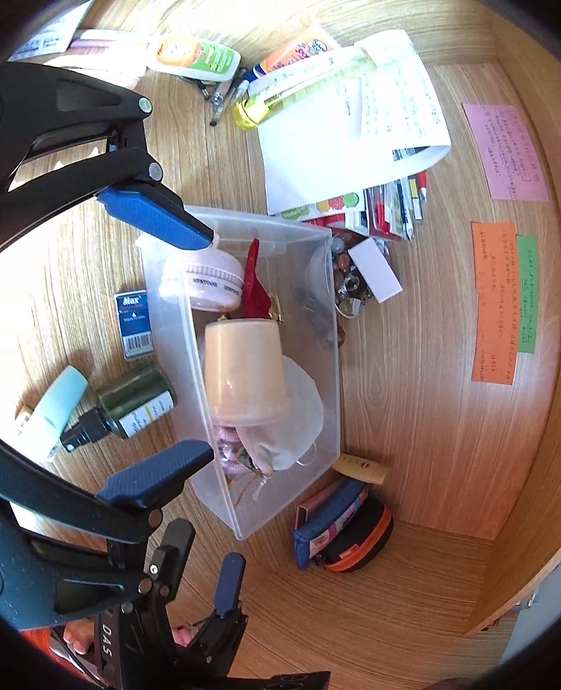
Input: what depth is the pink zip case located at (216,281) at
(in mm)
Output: approx. 162 millimeters
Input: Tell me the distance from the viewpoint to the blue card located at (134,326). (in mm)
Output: approx. 178 millimeters
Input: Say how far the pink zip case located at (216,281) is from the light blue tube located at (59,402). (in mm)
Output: approx. 135 millimeters
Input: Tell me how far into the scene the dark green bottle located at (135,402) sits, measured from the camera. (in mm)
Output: approx. 153 millimeters
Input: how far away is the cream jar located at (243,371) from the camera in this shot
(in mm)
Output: approx. 162 millimeters
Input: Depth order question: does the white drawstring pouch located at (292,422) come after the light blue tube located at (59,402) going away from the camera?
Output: yes
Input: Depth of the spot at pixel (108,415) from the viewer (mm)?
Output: approx. 138 millimeters
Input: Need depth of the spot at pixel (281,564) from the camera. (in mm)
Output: approx. 351 millimeters
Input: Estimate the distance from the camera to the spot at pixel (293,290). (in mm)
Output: approx. 286 millimeters
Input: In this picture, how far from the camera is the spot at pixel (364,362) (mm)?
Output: approx. 398 millimeters
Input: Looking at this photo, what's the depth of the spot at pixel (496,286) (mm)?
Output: approx. 242 millimeters
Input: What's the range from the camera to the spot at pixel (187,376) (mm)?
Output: approx. 157 millimeters
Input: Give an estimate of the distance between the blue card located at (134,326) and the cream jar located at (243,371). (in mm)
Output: approx. 94 millimeters
